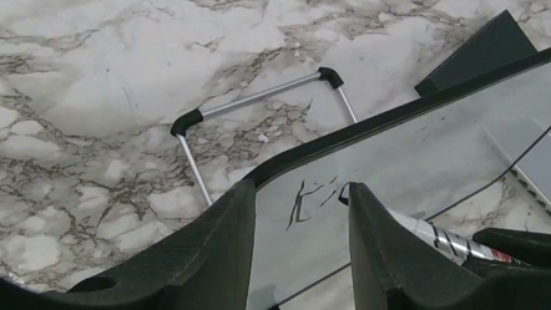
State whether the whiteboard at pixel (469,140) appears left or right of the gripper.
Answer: Right
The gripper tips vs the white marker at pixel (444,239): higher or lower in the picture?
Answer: Higher
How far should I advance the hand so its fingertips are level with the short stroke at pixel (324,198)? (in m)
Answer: 0.029 m
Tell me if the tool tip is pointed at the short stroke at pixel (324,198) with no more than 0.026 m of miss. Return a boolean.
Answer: False
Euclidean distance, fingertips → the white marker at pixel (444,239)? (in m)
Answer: 0.087 m
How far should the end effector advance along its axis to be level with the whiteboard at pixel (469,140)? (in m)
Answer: 0.090 m
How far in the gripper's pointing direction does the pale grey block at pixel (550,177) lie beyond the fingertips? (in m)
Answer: 0.200 m
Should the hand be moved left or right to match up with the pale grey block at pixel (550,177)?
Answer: Right
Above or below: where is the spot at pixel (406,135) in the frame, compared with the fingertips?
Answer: Above
